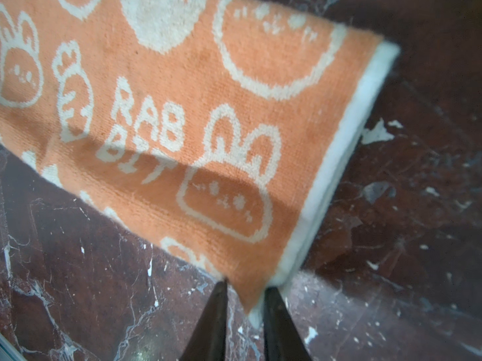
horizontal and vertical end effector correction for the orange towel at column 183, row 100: Left by 26 mm, up by 65 mm.
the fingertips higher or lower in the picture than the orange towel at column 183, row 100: Lower.
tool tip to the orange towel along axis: 46 mm.
